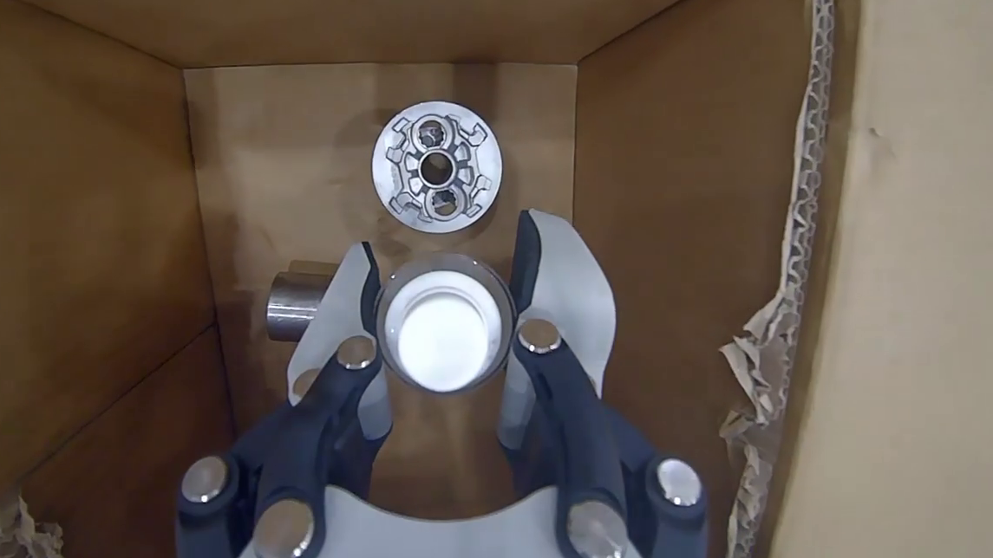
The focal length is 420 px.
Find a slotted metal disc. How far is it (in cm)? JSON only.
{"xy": [437, 172], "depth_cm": 19.8}
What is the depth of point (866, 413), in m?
0.11
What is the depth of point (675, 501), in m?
0.06
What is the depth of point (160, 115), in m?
0.20
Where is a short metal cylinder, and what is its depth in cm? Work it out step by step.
Position in the image: (290, 308)
Endpoints: (281, 341), (305, 271)
Size in the image = sqrt((305 - 281)^2 + (341 - 271)^2) = 74 px
Physical size: about 3.8 cm
Depth = focal length * physical size / size in the image = 420 * 3.8 / 74 = 21.6 cm
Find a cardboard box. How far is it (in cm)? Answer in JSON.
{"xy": [913, 204], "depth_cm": 10.4}
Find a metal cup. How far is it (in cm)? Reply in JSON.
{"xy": [440, 333], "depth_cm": 10.2}
